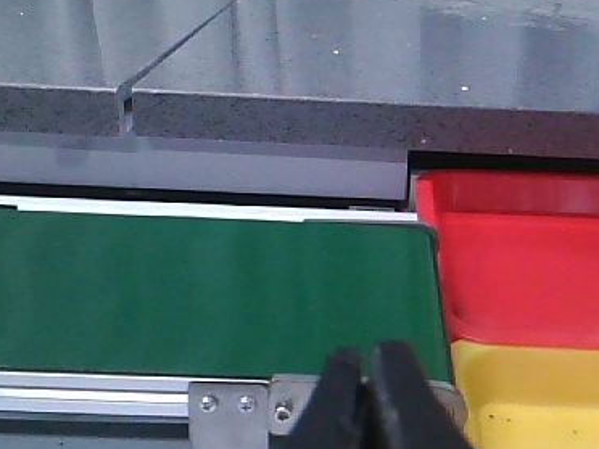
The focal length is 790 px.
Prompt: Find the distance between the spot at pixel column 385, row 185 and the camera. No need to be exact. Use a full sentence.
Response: The spot at pixel column 385, row 185 appears at a camera distance of 65cm.

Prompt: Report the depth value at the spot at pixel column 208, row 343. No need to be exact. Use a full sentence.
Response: Measured from the camera, the spot at pixel column 208, row 343 is 35cm away.

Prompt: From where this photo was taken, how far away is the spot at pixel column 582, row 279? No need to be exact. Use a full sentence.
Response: Judging by eye, the spot at pixel column 582, row 279 is 54cm from the camera.

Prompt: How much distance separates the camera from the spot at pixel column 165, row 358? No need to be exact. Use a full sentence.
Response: The distance between the camera and the spot at pixel column 165, row 358 comes out to 35cm.

